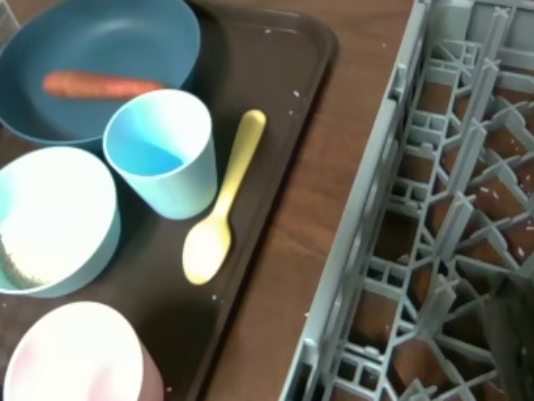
Q: If the sausage located at column 66, row 83 were removed, would the number of items to the right of the gripper, from the camera's view, go down?
A: No
Q: From the camera's view, would pushing the spoon located at column 208, row 239 on its right side make it slide toward the sausage located at column 66, row 83?
A: Yes
